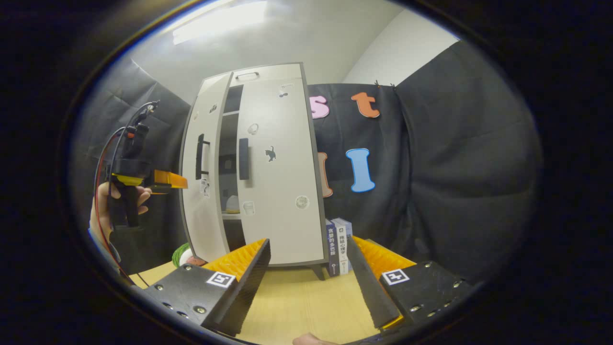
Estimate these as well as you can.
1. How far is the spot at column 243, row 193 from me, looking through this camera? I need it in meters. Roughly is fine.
0.46 meters
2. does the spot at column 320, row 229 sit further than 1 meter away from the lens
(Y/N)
N
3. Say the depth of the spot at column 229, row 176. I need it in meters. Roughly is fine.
0.76 meters
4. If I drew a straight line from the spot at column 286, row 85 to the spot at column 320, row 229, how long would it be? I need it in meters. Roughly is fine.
0.64 meters
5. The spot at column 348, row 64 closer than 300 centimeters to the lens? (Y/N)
Y
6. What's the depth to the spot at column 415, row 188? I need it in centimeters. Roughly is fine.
91 centimeters
